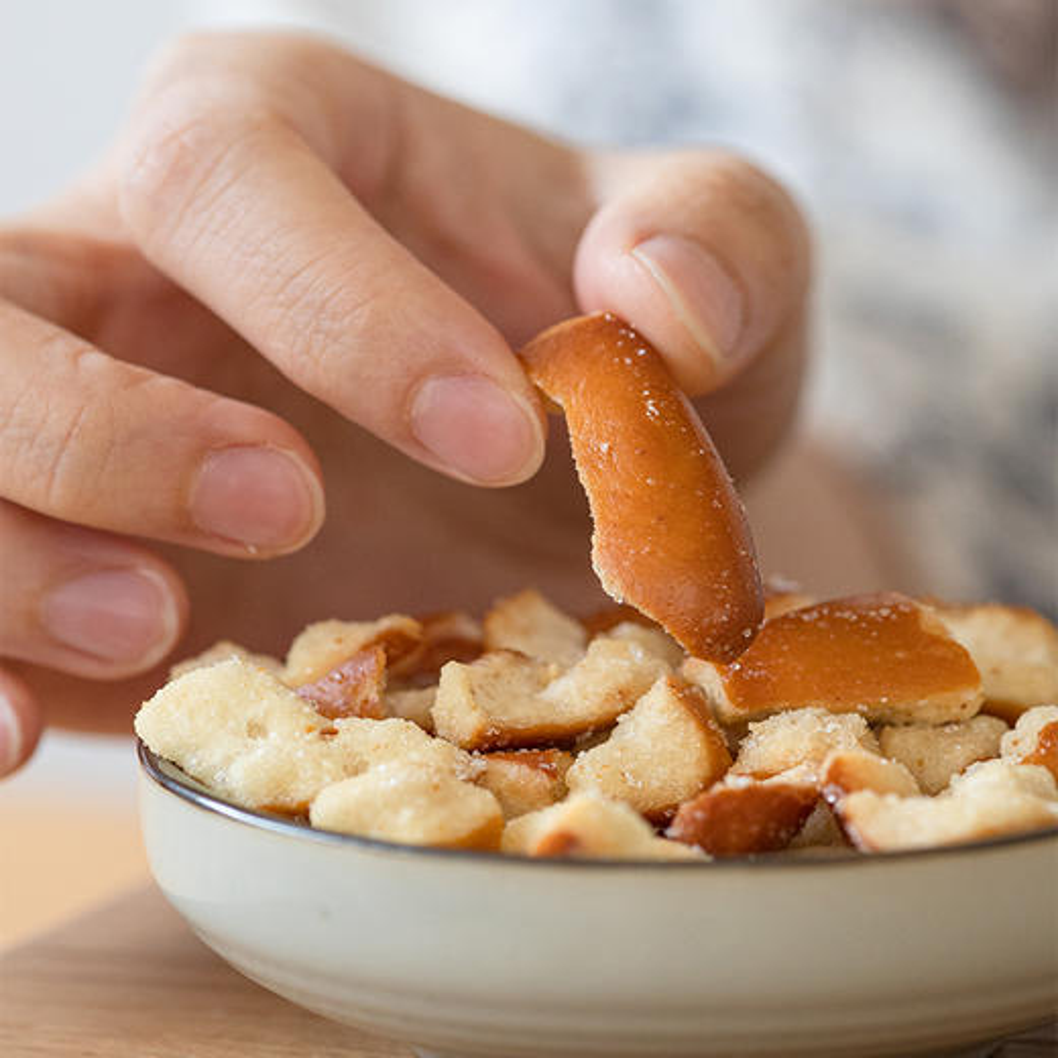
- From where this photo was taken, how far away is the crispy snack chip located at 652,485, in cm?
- 24.2 cm
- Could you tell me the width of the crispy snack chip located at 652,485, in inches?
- 0.5 in
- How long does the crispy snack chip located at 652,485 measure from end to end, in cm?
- 3.8 cm
